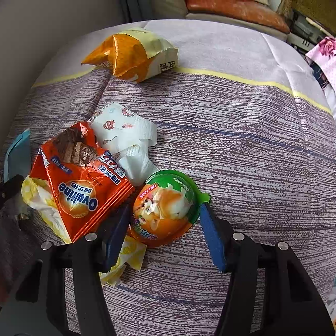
I'd like to know which is nearer the camera: the soft white printed tissue at (126,138) or the glossy orange-red foil packet at (82,186).
A. the glossy orange-red foil packet
B. the soft white printed tissue
Answer: A.
Tell me how far into the scene the puffy orange-and-cream snack bag at (131,54) sits, measured from the camera.
A. 0.065 metres
B. 0.127 metres
Answer: B.
How distant is the spot at (49,101) from the crumpled yellow wrapper at (46,204)?
A. 0.056 metres
B. 0.103 metres
C. 0.189 metres
D. 0.030 metres
Answer: C.
In terms of depth, which comes first from the camera: the spot at (49,101) or the domed plastic egg capsule at (165,206)?
A. the spot at (49,101)
B. the domed plastic egg capsule at (165,206)
Answer: B.
depth from camera for the crumpled yellow wrapper at (46,204)
A. 0.167 metres
B. 0.069 metres
C. 0.107 metres
D. 0.045 metres
Answer: C.
dist the domed plastic egg capsule at (165,206) to the puffy orange-and-cream snack bag at (131,54)?
A. 0.073 metres
B. 0.146 metres
Answer: B.
0.3 metres — is the spot at (238,229) closer than that to the camera?
A. Yes
B. No
Answer: A.
